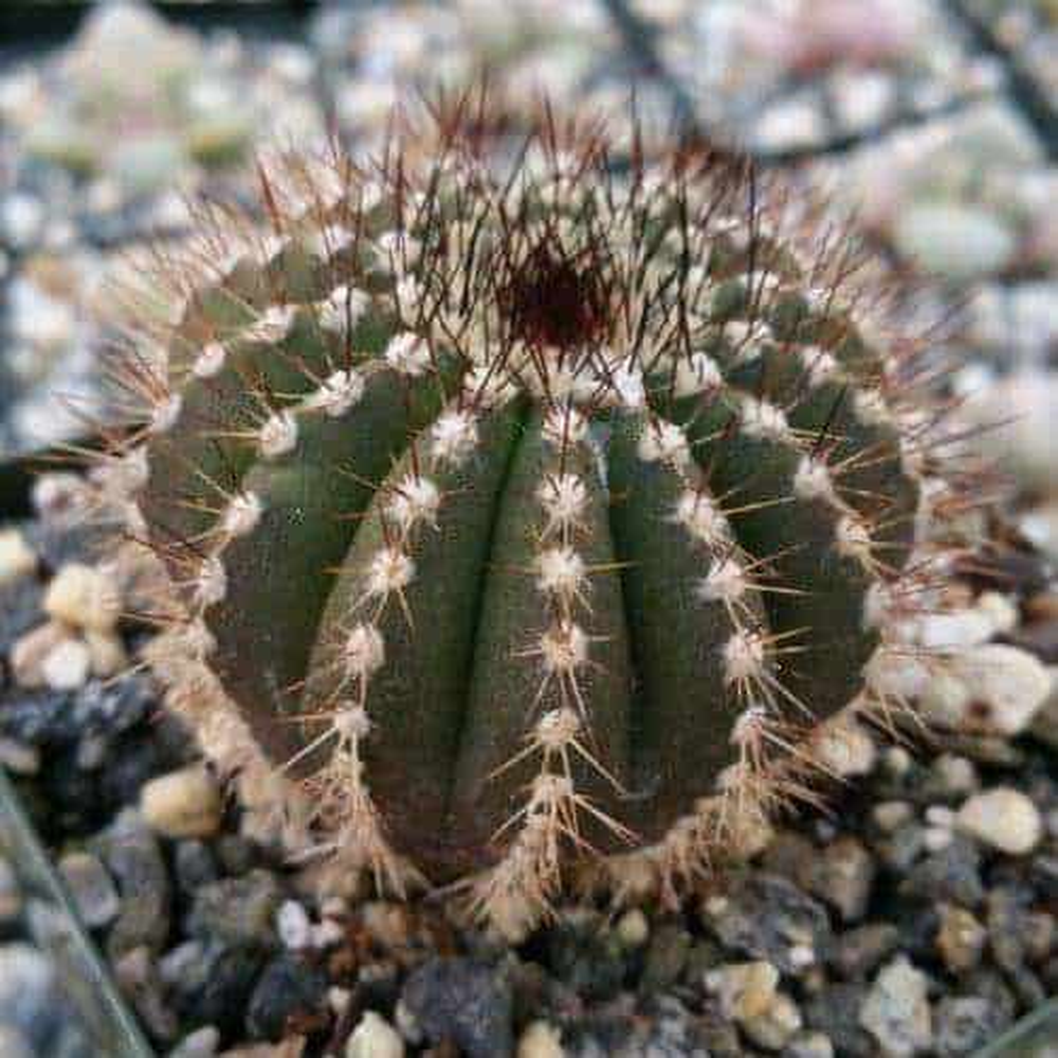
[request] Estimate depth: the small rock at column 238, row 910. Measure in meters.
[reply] Somewhere near 0.165m.
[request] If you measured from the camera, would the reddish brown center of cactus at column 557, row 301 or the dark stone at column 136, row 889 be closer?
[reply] The closer one is the reddish brown center of cactus.
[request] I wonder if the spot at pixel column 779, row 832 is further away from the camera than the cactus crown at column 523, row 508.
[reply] Yep
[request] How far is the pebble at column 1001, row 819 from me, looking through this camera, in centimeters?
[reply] The camera is 17.3cm from the pebble at column 1001, row 819.
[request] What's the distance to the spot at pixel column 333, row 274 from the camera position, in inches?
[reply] 5.9in, roughly.
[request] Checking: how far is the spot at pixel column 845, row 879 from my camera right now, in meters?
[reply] 0.168m, roughly.
